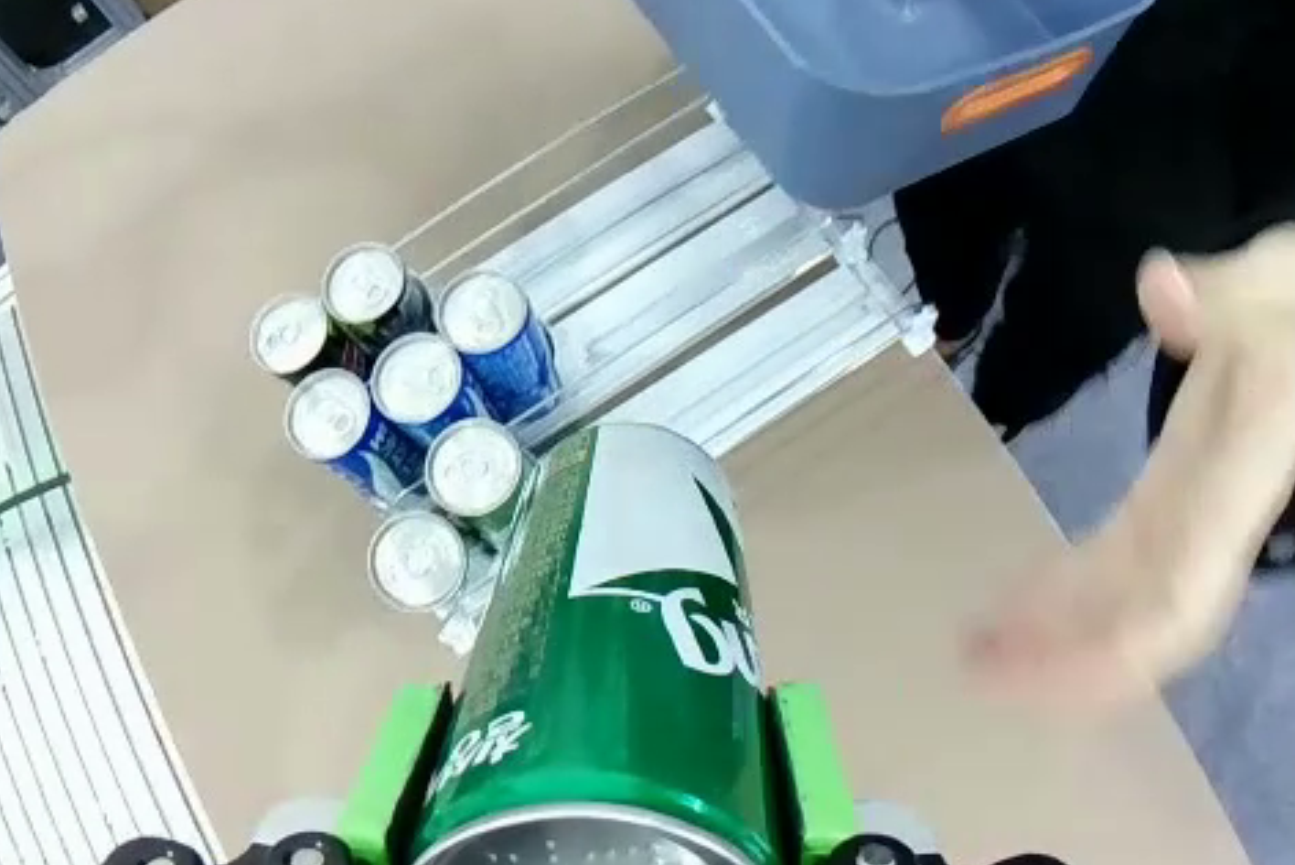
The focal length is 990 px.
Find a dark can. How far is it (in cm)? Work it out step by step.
Position in the image: (374, 292)
Edges: (343, 326), (411, 270)
Size in pixels = sqrt((411 - 343)^2 + (326 - 270)^2) = 88 px
Real size ≈ 5.2 cm
Depth = focal length * real size / size in pixels = 990 * 5.2 / 88 = 58.5 cm
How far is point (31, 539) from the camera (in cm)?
84.8
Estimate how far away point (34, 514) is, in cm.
85.3
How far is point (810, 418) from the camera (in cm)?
63.7
